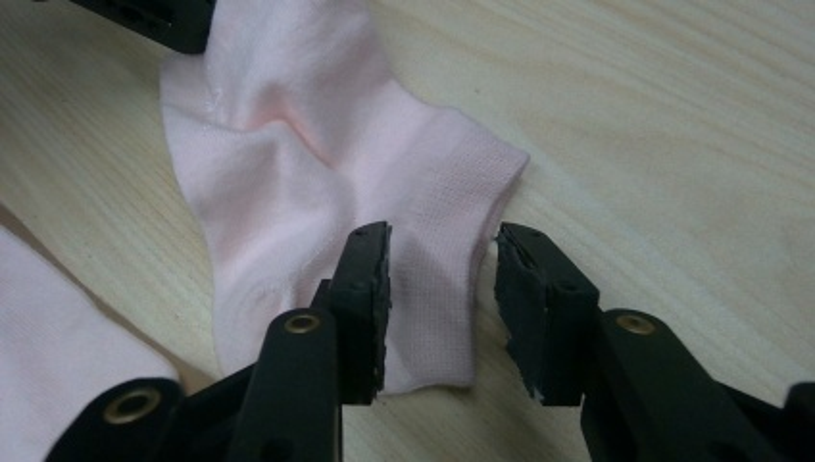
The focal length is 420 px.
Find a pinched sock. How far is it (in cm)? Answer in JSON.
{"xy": [72, 355], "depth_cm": 11.9}
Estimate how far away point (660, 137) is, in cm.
12.2
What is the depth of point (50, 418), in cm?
11.5
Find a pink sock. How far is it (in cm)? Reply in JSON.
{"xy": [316, 154], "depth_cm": 12.7}
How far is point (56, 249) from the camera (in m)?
0.13
